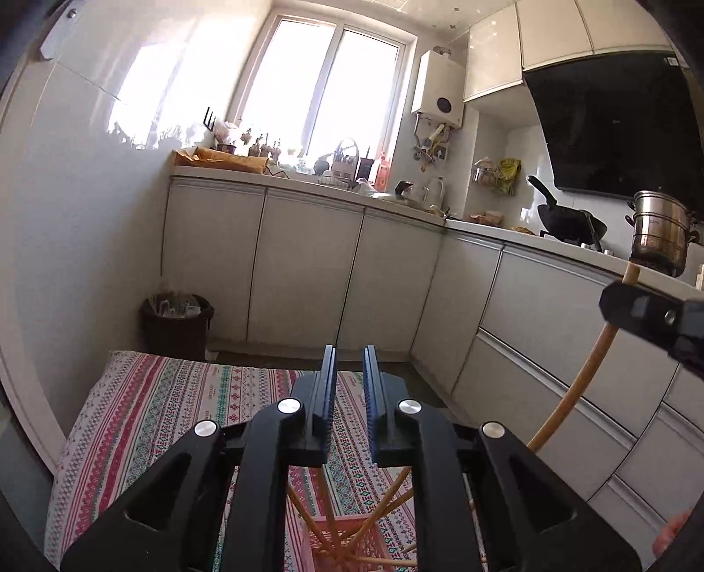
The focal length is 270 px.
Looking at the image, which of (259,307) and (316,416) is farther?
(259,307)

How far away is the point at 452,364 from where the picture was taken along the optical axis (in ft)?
3.50

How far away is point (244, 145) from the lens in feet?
4.48

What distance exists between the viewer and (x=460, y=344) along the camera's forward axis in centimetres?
104.0

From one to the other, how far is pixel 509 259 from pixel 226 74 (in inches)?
65.11

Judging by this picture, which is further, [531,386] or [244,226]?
[244,226]

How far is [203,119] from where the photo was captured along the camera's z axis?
97.0 cm

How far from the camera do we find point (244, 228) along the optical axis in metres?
0.98

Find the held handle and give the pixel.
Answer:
(577, 379)

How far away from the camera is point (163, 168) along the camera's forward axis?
0.73 meters

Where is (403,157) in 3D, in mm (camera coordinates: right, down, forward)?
(336, -859, 1613)

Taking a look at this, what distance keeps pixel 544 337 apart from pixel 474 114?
1481 millimetres

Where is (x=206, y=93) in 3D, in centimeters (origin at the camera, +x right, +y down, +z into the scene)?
(-66.9, -89.2, 87.0)

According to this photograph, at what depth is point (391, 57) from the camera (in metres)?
1.49

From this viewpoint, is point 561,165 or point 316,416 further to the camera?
point 561,165

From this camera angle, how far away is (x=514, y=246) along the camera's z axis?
82.2 cm

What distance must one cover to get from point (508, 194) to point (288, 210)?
133.5cm

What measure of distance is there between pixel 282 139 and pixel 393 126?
740mm
